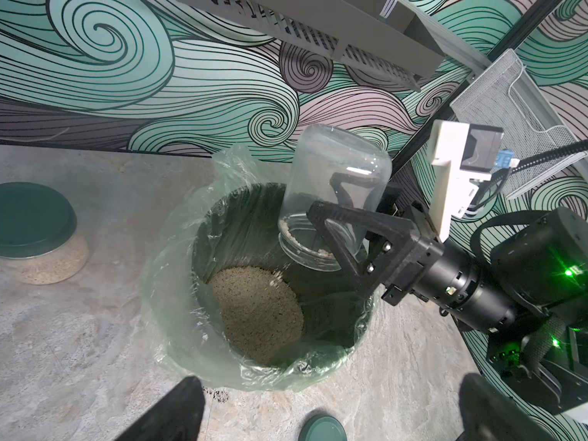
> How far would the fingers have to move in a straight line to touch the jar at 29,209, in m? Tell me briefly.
Estimated at 0.401 metres.
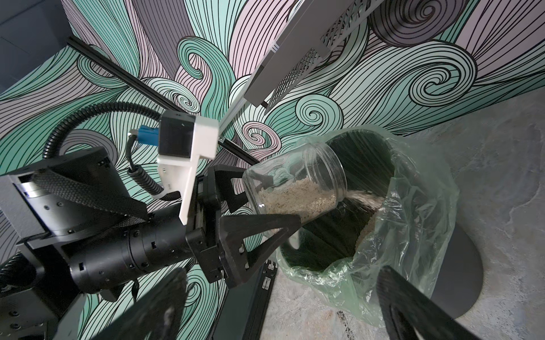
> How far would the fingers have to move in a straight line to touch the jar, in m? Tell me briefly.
Estimated at 0.128 metres.
